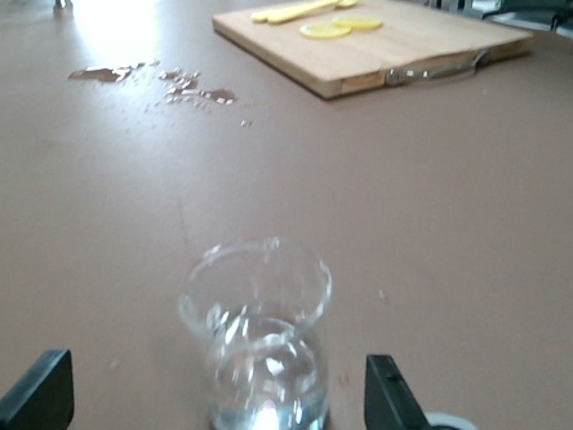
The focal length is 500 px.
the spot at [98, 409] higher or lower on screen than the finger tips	lower
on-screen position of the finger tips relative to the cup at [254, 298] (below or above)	below
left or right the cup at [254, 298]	right
